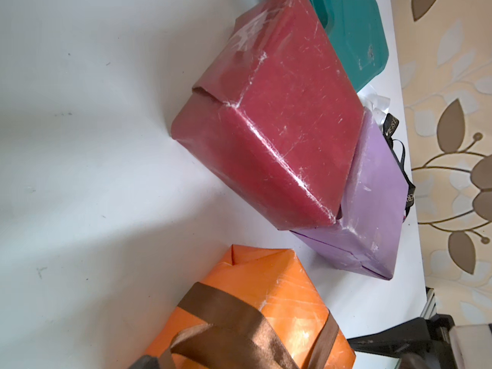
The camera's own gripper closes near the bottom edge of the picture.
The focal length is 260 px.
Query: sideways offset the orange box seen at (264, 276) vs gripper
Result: That's 0.4 inches to the left.
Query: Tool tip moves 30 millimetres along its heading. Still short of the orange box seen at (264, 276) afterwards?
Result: yes
